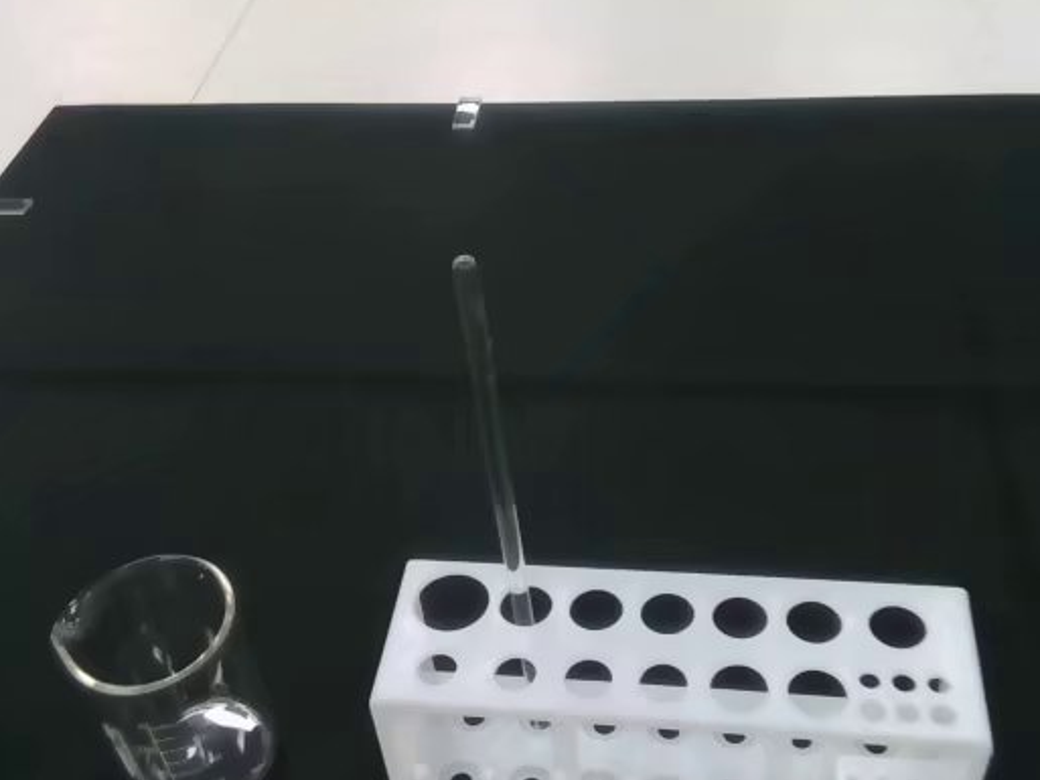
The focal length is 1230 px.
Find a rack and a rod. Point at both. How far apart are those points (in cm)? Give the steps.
Rack: at (682, 720), depth ≈ 45.6 cm
Rod: at (489, 432), depth ≈ 46.0 cm
Difference across the image ≈ 12.7 cm
Depth difference = 46.0 − 45.6 = 0.4 cm
Straight-line distance = √(difference across the image² + depth difference²) = √(12.7² + 0.4²) = 12.7 cm
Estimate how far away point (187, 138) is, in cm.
97.8
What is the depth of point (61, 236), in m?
0.881
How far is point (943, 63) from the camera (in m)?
2.139
